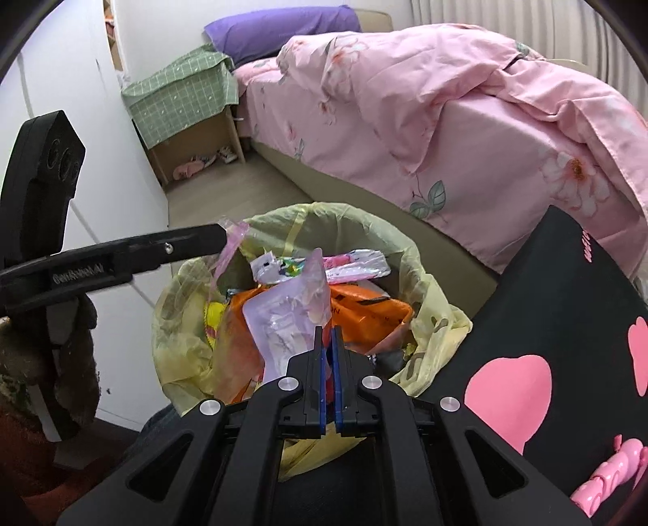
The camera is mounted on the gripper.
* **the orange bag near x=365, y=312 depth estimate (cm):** 18
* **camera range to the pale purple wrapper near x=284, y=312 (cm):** 16
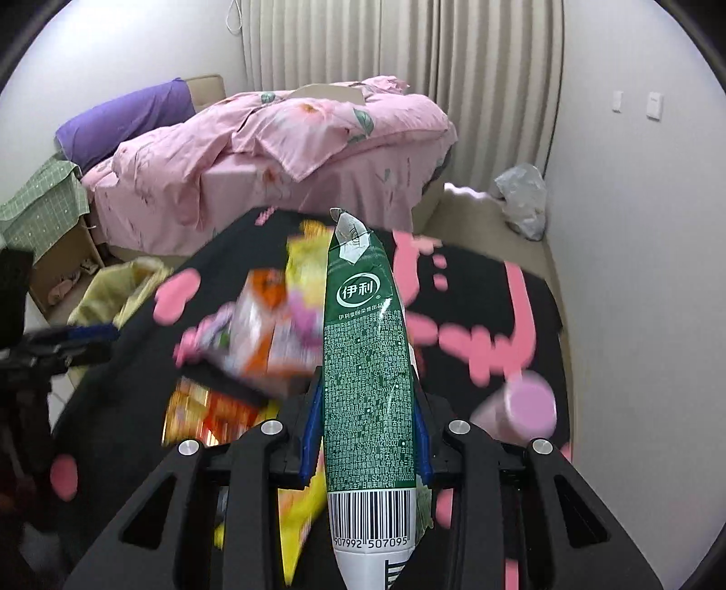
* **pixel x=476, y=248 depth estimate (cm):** 138
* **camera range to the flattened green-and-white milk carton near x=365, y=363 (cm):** 10
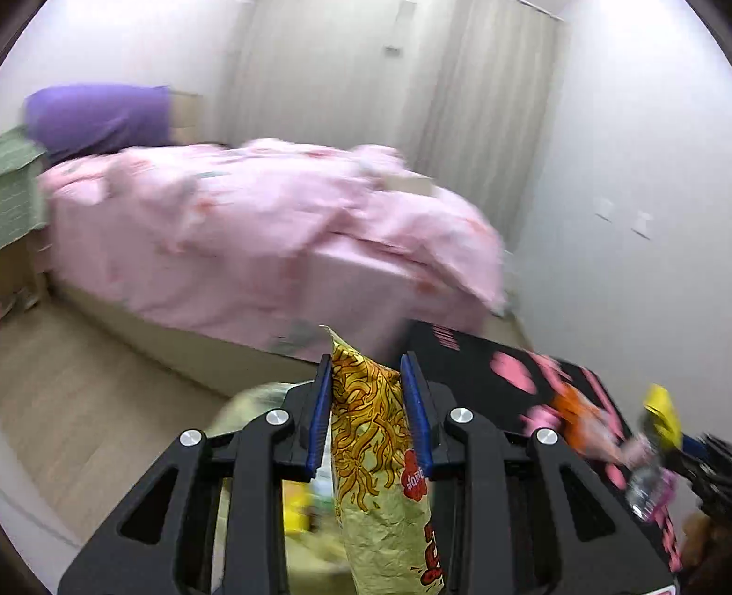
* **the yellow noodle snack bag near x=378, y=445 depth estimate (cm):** 10
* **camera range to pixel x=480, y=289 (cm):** 46
